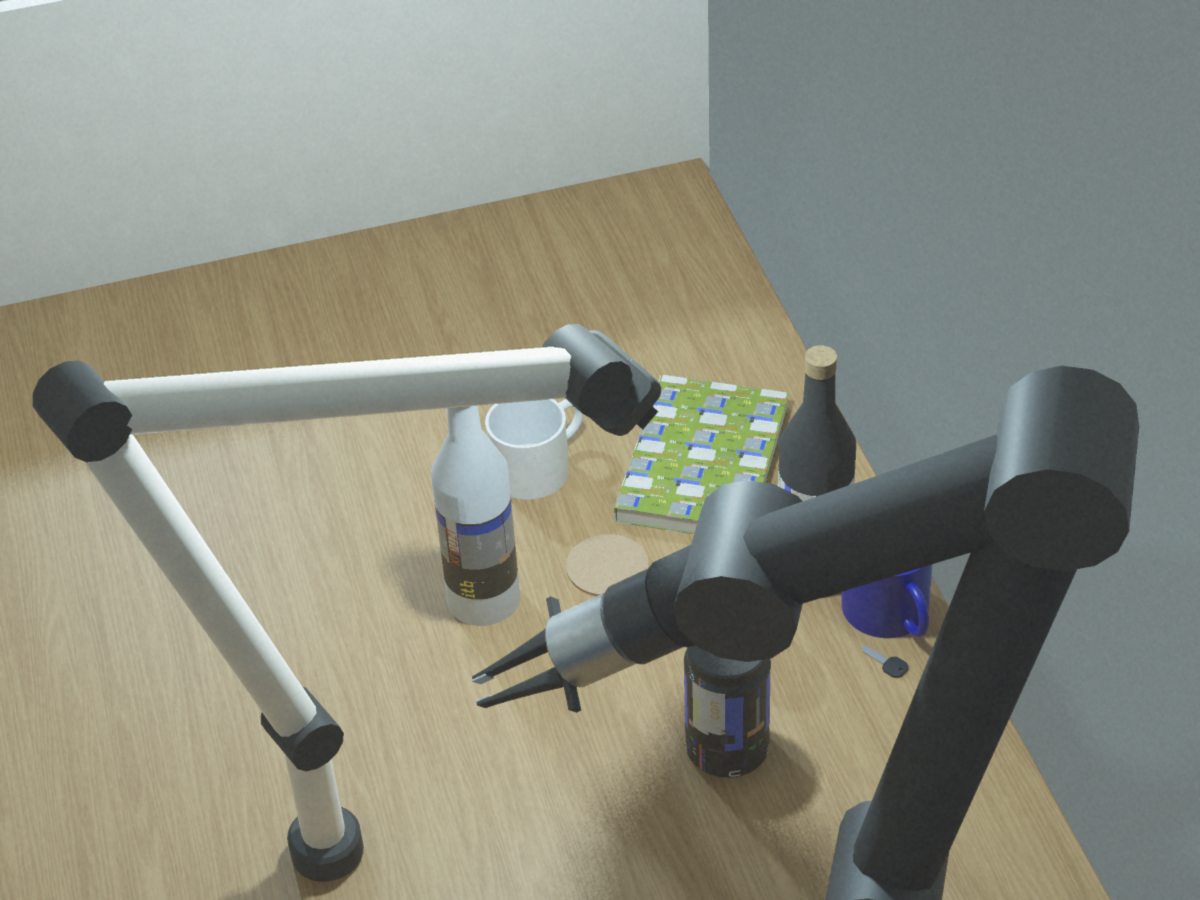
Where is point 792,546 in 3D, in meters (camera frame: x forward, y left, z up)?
(1.698, -0.143, -0.072)

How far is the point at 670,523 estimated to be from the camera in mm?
2422

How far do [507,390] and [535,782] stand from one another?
1.905 feet

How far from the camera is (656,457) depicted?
247.6 cm

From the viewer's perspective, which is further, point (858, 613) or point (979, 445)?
point (858, 613)

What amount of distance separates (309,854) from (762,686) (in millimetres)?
445

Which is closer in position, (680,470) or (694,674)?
(694,674)

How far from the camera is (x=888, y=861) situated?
6.121 ft

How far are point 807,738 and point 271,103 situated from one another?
1002 millimetres

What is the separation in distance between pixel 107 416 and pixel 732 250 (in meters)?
1.259

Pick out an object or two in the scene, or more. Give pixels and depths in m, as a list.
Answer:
- book (698, 450): 2.481 m
- jar (726, 713): 2.114 m

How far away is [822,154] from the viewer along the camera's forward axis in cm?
396.9

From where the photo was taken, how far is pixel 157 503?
1723mm

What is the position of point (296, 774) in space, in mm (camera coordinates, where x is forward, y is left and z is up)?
(2030, 270, -289)

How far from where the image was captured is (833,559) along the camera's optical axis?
167.6 cm

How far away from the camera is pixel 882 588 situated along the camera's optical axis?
88.83 inches

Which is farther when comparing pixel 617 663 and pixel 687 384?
pixel 687 384

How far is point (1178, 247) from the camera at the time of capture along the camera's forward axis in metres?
3.749
